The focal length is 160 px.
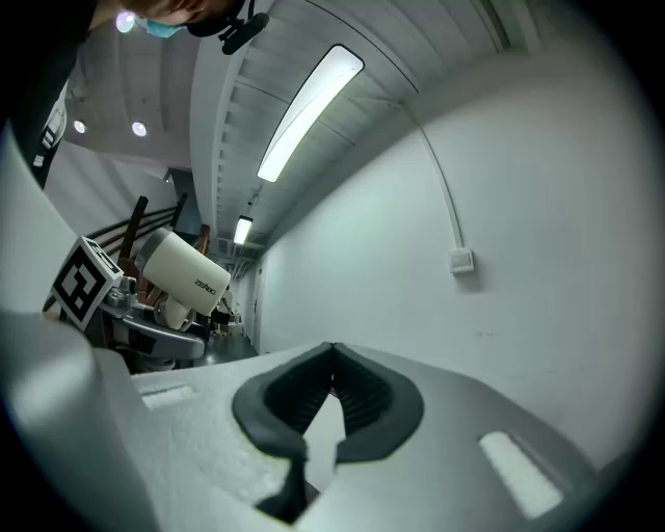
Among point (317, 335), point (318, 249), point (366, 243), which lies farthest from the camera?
point (318, 249)

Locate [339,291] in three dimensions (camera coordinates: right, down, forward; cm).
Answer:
(4.1, 18.8, 112.3)

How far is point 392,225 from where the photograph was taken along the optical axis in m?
0.841

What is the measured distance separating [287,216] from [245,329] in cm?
400.1

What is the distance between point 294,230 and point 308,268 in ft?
2.695

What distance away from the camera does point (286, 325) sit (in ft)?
6.011

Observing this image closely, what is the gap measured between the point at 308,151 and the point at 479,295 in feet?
5.973

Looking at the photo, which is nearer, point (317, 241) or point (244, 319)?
point (317, 241)

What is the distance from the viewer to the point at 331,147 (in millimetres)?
1378

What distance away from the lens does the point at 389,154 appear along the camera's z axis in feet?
3.046

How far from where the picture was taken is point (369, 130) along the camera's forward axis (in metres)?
1.148

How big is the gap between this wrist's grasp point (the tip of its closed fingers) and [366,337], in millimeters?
852

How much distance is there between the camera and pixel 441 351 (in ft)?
1.718

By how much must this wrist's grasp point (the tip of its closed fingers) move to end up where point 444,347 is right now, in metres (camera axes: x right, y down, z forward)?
(0.455, 0.280, 0.411)

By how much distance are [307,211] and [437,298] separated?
1728mm

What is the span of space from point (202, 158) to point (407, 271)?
205.8 centimetres

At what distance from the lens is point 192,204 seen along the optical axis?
3854 mm

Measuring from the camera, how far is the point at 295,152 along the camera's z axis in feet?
4.706

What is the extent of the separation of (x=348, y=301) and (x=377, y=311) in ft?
0.806

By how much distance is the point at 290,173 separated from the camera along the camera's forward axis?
1730 mm

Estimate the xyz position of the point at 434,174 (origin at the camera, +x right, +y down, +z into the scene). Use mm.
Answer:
(516, -467, 655)

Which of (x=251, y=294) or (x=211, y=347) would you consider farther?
(x=251, y=294)

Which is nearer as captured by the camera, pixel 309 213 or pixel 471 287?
pixel 471 287

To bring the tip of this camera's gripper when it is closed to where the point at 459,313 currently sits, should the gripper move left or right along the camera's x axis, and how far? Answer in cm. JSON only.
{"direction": "right", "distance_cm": 49.8}

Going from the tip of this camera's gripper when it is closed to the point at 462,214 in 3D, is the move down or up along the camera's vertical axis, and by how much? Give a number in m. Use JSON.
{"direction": "up", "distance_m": 0.269}

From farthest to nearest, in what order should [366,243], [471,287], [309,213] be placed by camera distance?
1. [309,213]
2. [366,243]
3. [471,287]

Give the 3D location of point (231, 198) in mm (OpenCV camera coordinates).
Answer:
(-1643, -1068, 2157)
